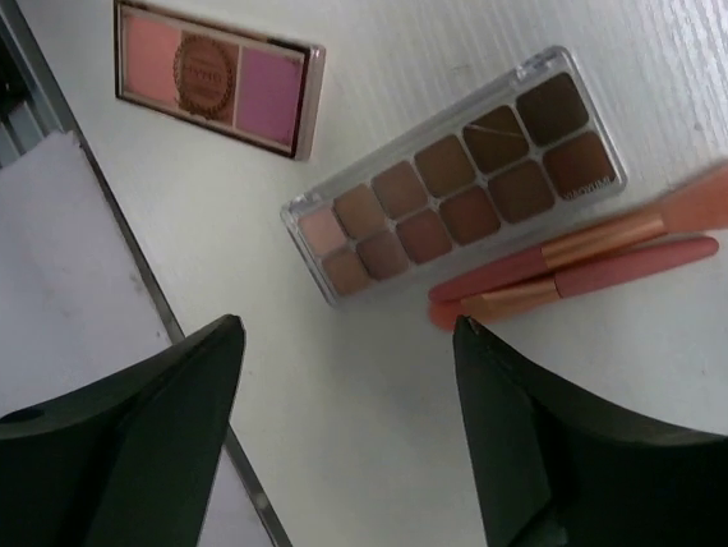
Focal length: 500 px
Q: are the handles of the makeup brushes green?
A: no, they're pink
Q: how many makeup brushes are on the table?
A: two
Q: how far apart the pink blush palette seen at x=216, y=78 and pixel x=703, y=308
A: 8.2 inches.
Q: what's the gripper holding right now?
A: nothing, it's empty
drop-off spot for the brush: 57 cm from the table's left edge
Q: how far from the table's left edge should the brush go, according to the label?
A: the label says it should go 57 cm from the table's left edge.
